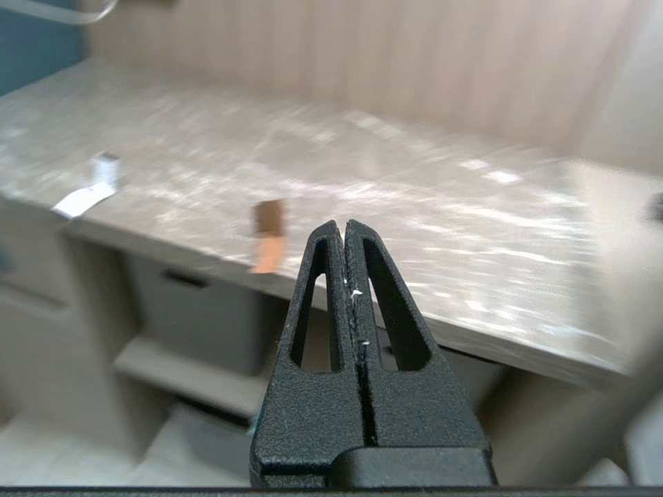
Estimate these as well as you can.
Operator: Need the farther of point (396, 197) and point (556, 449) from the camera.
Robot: point (396, 197)
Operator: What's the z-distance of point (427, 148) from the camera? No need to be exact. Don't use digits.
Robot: eighty-two centimetres
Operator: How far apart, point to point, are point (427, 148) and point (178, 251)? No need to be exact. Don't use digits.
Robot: forty-nine centimetres
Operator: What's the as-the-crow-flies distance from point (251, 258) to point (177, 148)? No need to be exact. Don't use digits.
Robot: thirty centimetres
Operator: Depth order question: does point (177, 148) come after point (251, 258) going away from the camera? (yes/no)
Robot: yes
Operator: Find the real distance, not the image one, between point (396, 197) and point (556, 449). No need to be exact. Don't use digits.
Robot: thirty-nine centimetres
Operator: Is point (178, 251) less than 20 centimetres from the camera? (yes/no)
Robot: no
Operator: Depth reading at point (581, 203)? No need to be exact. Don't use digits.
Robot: seventy-three centimetres
